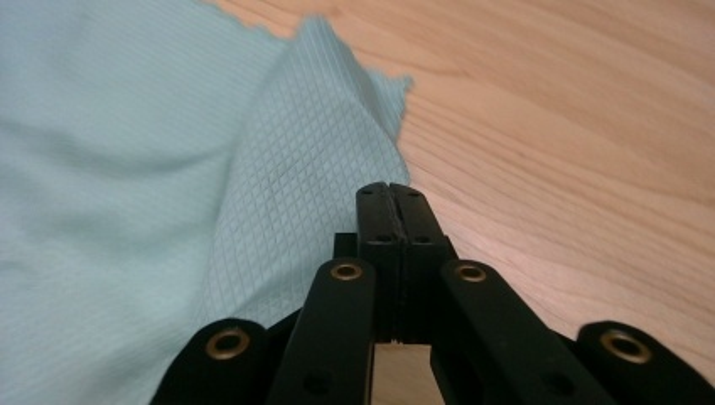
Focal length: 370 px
* **pixel <134, 291> or pixel <439, 140> nearer camera:** Pixel <134, 291>
* **pixel <587, 66> distance to camera:** 159 mm
* **pixel <134, 291> / pixel <439, 140> distance:** 121 mm
* **pixel <542, 253> observed depth:** 129 mm
* **pixel <95, 59> distance from lens:** 154 mm
* **pixel <655, 56> distance from lens:** 162 mm
* **viewer distance to pixel <424, 338>:** 80 mm
